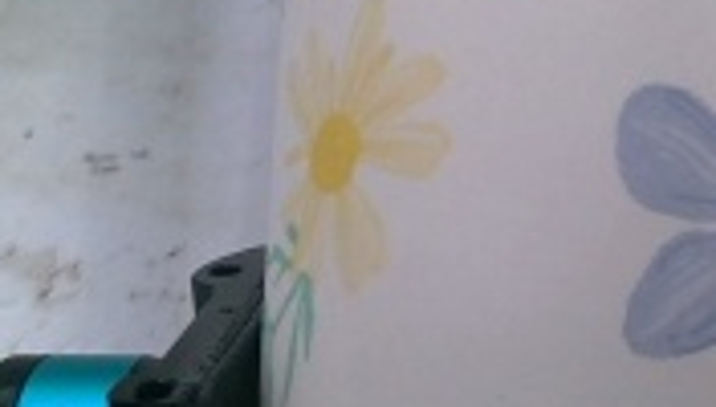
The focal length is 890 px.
| depth of point (640, 400) | 2.3 inches |
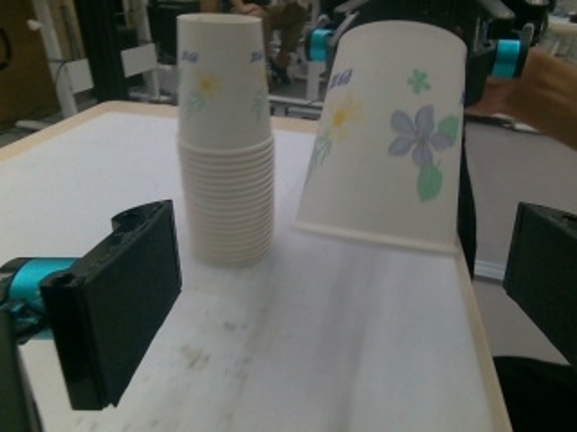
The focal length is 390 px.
| depth of point (531, 369) | 14.9 inches |
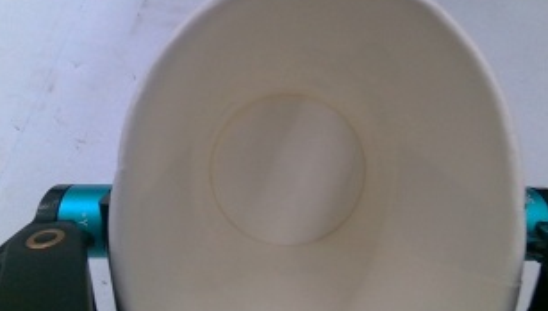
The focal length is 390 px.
| depth of point (72, 90) | 8.6 inches |
